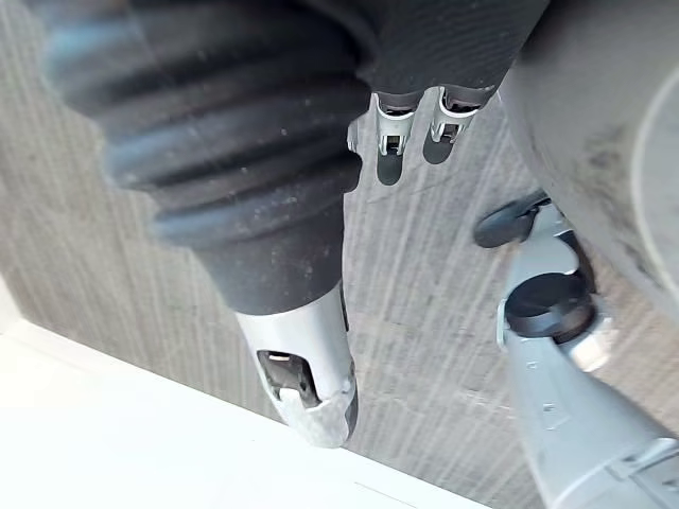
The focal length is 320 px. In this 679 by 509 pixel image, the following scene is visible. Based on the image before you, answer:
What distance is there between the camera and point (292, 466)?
1036mm

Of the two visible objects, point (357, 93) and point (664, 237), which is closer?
point (357, 93)

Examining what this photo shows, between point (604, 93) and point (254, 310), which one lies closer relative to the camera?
point (254, 310)

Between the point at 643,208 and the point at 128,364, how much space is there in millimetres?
1563

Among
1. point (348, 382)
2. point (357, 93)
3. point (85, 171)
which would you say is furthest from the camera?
point (85, 171)

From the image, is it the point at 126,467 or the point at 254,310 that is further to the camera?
the point at 126,467

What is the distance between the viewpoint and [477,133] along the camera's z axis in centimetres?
53.5

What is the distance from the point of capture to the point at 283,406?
0.078 metres

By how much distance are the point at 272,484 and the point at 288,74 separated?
1177 millimetres

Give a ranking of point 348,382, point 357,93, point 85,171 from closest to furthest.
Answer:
1. point 357,93
2. point 348,382
3. point 85,171

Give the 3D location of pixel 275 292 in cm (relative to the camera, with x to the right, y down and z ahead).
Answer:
(-1.0, 0.5, 6.0)

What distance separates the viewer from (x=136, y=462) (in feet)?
3.215

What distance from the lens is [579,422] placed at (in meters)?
0.224

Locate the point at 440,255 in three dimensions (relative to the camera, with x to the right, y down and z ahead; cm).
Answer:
(22.6, -2.5, 65.4)

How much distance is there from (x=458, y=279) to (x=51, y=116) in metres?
1.043

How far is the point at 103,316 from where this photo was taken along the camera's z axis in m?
1.191

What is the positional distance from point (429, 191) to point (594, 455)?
1.582 feet

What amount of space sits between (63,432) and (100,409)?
11.4 centimetres

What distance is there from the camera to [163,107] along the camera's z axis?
0.046 m

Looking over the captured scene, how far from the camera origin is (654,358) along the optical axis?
61.2 centimetres

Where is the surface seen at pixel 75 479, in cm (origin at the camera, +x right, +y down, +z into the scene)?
(-74.3, 62.2, 91.6)

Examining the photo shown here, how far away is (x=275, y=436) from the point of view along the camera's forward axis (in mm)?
1108

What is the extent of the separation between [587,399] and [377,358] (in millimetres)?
626
